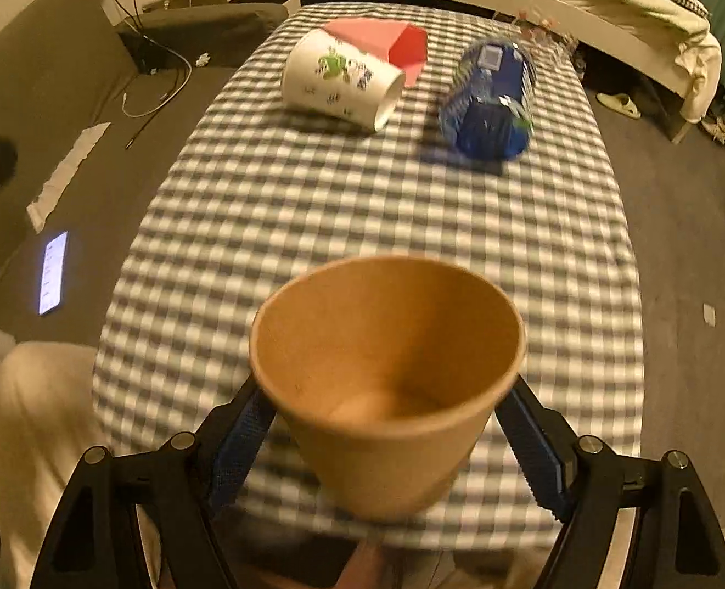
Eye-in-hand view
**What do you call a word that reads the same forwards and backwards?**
It is called a palindrome.

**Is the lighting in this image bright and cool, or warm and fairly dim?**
Warm and fairly dim

**What's the length of the vector from the pink box at [393, 44] to the checked table at [377, 201]? Use cm.**
14 cm

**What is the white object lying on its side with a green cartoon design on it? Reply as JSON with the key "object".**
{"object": "cup"}

**Please compute the straight-line distance between point [246, 56] and the brown cup at [388, 382]. Use cm.**
80 cm

**closest to cam between the pink box at [393, 44] and point [200, 38]?**
the pink box at [393, 44]

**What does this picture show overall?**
A gripper with two black fingers holds a brown tub over a table with a checked cloth, with a few other items further back.

